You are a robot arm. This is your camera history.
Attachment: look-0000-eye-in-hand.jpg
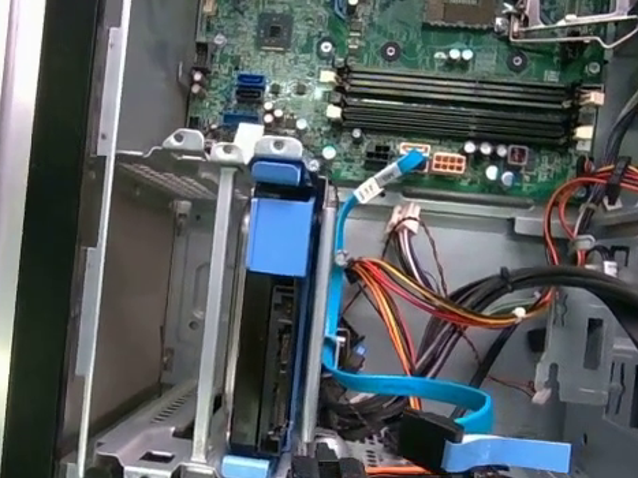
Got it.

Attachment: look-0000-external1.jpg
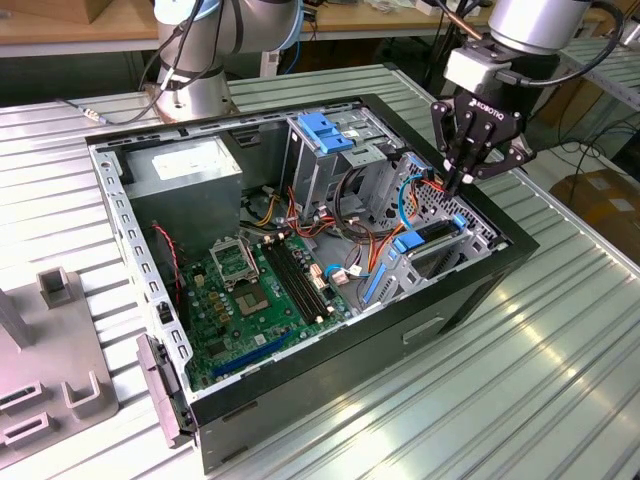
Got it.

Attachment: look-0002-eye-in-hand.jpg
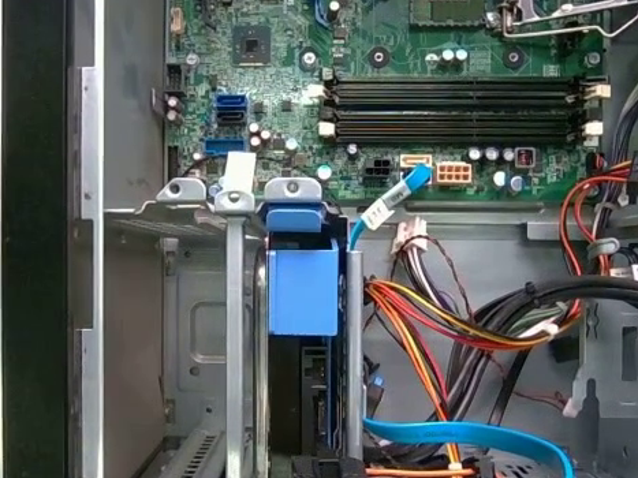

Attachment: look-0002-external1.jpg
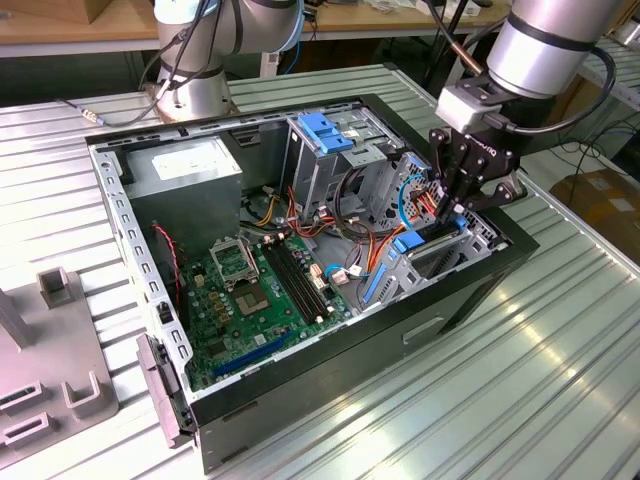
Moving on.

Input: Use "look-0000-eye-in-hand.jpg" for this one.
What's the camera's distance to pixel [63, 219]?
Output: I'd say 0.178 m.
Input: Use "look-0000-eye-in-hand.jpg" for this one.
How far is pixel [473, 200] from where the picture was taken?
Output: Maybe 0.335 m.
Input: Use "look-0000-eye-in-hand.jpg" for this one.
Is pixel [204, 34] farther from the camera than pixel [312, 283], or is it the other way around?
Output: Pixel [204, 34] sits farther back.
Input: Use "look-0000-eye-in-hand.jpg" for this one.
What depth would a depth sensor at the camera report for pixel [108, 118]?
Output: It's about 0.185 m away.
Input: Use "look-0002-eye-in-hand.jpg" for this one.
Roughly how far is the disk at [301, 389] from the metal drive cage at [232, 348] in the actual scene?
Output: 0.025 m
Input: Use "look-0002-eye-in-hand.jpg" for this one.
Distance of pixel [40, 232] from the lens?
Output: 0.148 m.
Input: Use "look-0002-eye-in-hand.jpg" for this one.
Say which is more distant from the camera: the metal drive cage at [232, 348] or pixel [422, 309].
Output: Pixel [422, 309], it's more distant.
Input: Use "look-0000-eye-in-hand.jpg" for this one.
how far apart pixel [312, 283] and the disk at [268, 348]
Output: Approximately 0.029 m.
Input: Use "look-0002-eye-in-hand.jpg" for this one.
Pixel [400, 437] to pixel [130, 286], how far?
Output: Roughly 0.141 m in a straight line.
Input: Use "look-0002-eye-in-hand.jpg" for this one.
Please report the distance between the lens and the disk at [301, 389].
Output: 0.167 m or so.
